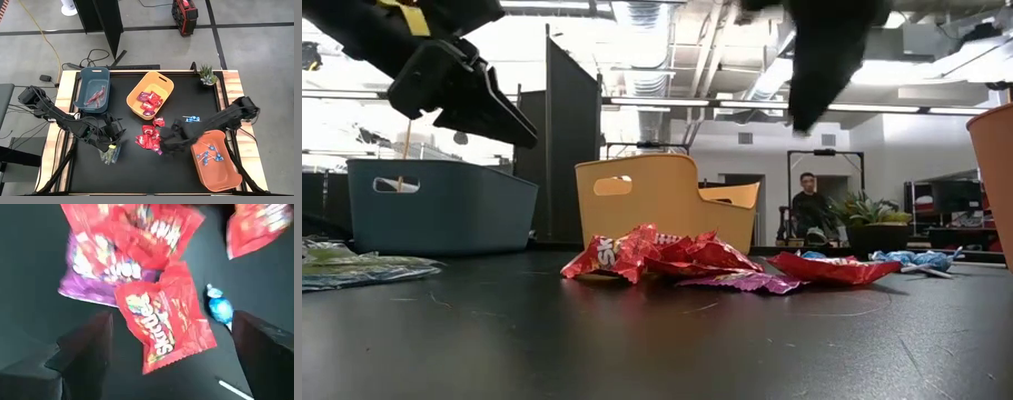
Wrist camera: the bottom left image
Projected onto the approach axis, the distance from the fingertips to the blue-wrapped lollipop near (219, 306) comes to 0.103 m.
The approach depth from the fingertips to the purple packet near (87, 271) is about 0.104 m.
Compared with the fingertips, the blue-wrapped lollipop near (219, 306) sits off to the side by 0.053 m to the right.
